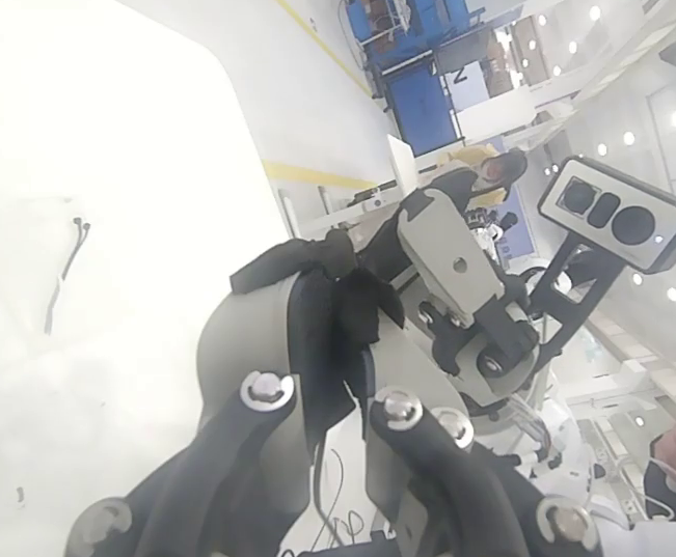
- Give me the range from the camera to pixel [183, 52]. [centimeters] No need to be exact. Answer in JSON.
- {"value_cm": 62}
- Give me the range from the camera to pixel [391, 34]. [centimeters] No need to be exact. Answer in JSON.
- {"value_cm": 553}
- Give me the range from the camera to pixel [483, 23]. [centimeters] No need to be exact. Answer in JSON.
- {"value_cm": 541}
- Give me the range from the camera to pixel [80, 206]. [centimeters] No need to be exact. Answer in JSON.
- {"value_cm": 38}
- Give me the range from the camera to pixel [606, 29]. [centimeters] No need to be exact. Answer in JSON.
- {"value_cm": 574}
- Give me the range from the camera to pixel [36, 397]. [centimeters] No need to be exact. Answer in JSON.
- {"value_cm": 29}
